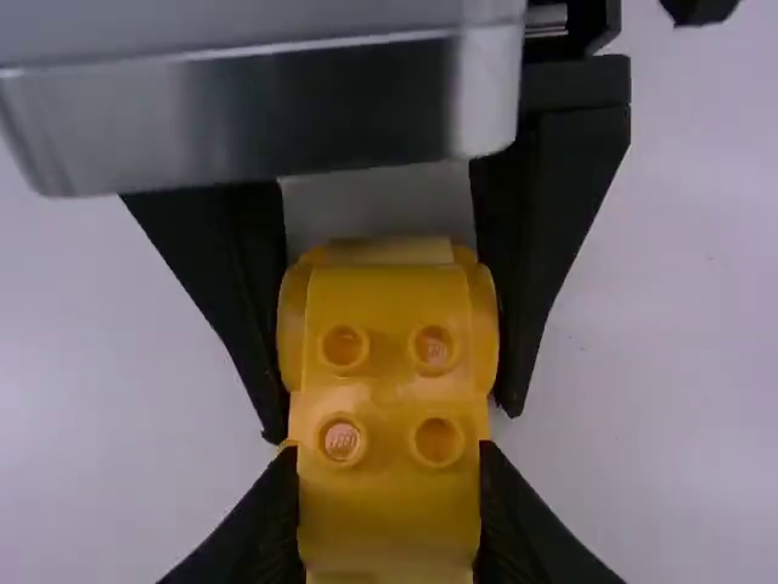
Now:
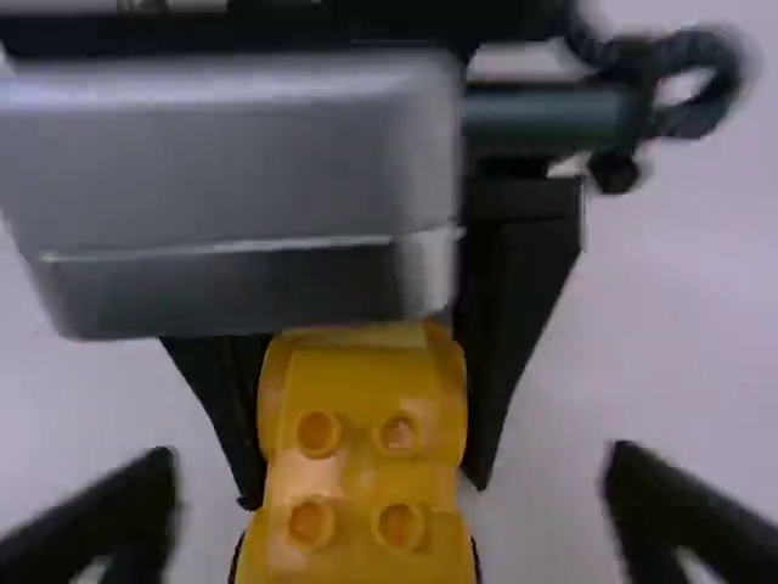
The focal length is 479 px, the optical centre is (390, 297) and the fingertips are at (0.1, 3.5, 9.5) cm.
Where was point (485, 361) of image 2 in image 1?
[516, 280]
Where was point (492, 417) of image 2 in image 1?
[526, 336]
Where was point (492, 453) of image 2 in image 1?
[528, 373]
